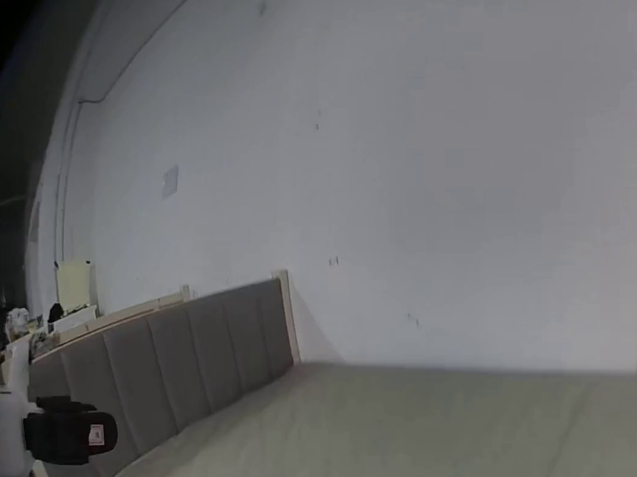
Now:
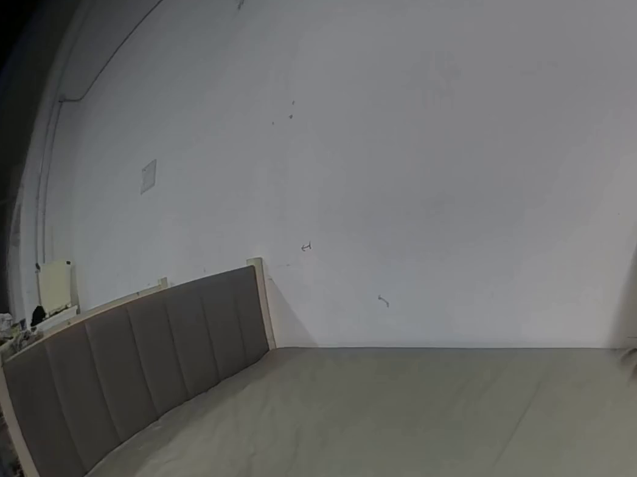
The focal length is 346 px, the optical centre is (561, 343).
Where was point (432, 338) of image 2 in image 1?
[462, 358]
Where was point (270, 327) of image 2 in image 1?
[295, 341]
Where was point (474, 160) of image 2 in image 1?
[508, 179]
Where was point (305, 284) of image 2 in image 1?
[332, 298]
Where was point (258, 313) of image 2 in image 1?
[283, 326]
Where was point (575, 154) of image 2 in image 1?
[611, 175]
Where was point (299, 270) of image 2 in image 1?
[325, 285]
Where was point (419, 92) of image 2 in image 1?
[451, 108]
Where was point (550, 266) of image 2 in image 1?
[585, 289]
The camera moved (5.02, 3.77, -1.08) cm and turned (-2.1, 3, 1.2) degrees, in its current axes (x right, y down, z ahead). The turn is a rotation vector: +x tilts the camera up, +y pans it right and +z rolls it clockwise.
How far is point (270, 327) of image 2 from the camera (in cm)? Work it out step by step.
In image 1: (295, 341)
Lens distortion: too large to triangulate
Estimated depth ≈ 113.2 cm
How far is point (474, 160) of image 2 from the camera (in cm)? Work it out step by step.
In image 1: (508, 179)
Lens distortion: too large to triangulate
Estimated depth ≈ 100.9 cm
